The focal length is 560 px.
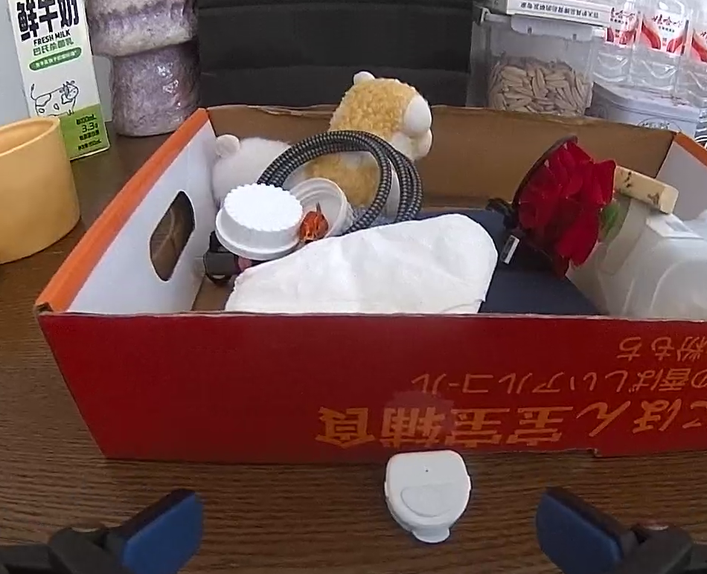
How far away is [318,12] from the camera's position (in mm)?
470

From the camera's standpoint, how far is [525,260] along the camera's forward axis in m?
0.24

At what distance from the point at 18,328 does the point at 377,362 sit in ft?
0.73

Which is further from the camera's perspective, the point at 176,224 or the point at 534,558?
the point at 176,224

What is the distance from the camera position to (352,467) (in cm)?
19.2

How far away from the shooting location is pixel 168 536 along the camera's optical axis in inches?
4.26

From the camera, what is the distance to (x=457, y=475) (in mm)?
173

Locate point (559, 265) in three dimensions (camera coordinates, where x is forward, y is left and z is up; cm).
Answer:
(23.1, -8.9, 1.1)

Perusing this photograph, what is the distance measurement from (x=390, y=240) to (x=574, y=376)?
10.2cm

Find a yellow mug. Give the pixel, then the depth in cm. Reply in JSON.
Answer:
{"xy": [2, 204], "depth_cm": 30.8}

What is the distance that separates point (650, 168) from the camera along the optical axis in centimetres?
35.3

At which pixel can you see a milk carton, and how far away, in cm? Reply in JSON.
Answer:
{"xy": [50, 40], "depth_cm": 42.8}

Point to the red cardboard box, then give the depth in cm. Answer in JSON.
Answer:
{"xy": [449, 397], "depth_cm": 16.8}

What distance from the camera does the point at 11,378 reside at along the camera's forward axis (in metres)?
0.23

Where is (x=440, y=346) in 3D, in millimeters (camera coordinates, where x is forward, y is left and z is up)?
(156, -25, -17)

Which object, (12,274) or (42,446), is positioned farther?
(12,274)

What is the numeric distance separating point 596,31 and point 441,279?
38.2 centimetres

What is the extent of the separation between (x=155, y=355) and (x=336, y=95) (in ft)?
1.34

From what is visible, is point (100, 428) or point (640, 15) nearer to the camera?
point (100, 428)

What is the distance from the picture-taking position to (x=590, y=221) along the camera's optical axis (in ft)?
0.70
